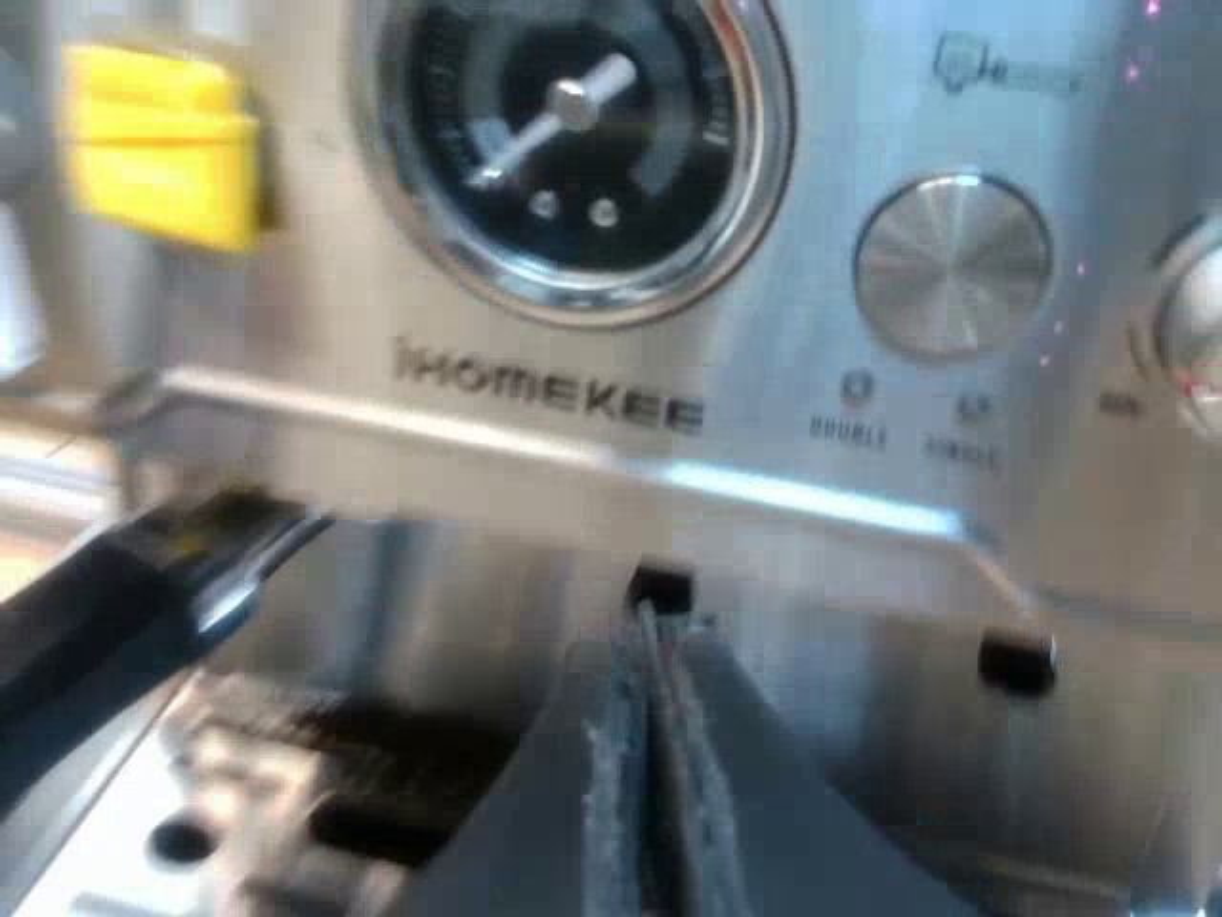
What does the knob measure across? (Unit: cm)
2.2 cm

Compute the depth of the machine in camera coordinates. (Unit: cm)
15.4 cm

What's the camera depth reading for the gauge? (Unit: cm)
13.3 cm

